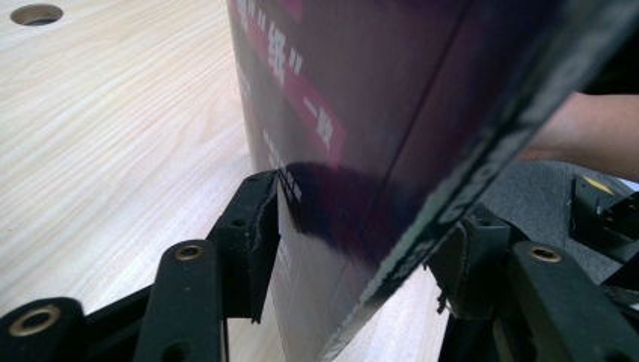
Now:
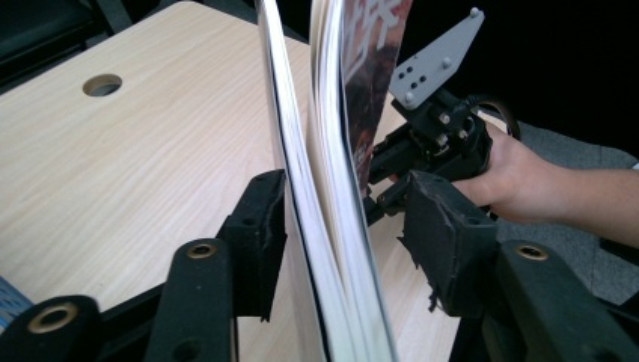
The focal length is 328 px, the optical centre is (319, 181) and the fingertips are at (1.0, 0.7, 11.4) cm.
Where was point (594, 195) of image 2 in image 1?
[612, 117]
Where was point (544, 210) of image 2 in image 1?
[559, 137]
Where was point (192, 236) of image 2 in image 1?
[138, 177]
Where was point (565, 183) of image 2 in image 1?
[581, 104]
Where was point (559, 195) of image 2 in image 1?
[574, 117]
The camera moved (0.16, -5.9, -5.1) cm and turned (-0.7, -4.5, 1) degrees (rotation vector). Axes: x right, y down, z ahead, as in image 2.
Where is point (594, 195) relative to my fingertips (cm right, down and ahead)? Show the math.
Match in image 1: (612, 117)
Lens distortion: small
Without the rotation = (612, 117) rotated by (0.7, 4.5, -1) degrees = (661, 102)
Disparity in y = 102 - 195 = -93 px
Pixels from centre = 102 - 181 = -79 px
Depth = (focal length * move down - pixels from centre * move ahead) / disparity = (328 * (-5.9) - (-79) * (-5.1)) / (-93) = (-1935.2 - 402.9) / (-93) = -2338.1 / (-93) = 25.1 cm
Right of the camera ≈ 21.3 cm
Down from the camera ≈ 1.1 cm
Offset = (right, down, depth) - fingertips = (21.3, 1.1, 25.1) - (1.0, 0.7, 11.4) = (20.3, 0.4, 13.7) cm
Would closing now pinch that exact spot? no
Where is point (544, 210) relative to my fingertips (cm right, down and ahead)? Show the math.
Match in image 1: (559, 137)
Lens distortion: small
Without the rotation = (559, 137) rotated by (0.7, 4.5, -1) degrees = (601, 125)
Disparity in y = 125 - 210 = -85 px
Pixels from centre = 125 - 181 = -56 px
Depth = (focal length * move down - pixels from centre * move ahead) / disparity = (328 * (-5.9) - (-56) * (-5.1)) / (-85) = (-1935.2 - 285.6) / (-85) = -2220.8 / (-85) = 26.1 cm
Right of the camera ≈ 18.1 cm
Down from the camera ≈ 2.3 cm
Offset = (right, down, depth) - fingertips = (18.1, 2.3, 26.1) - (1.0, 0.7, 11.4) = (17.1, 1.6, 14.7) cm
Would closing now pinch that exact spot? no
